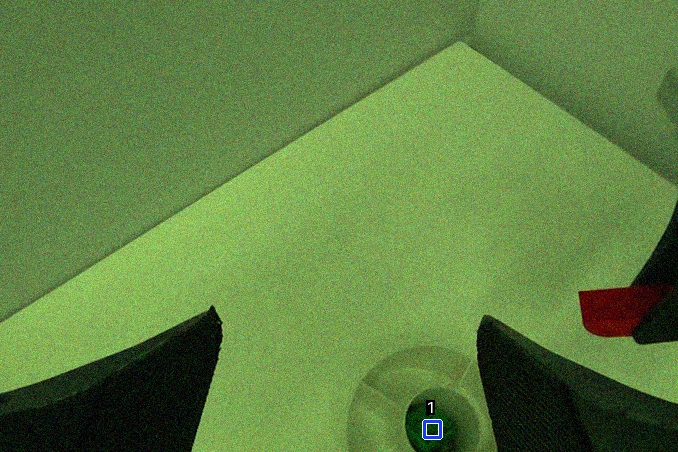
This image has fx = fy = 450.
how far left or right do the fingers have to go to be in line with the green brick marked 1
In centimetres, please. right: 6.4
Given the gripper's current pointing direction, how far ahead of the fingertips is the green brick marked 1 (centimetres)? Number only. 5.7
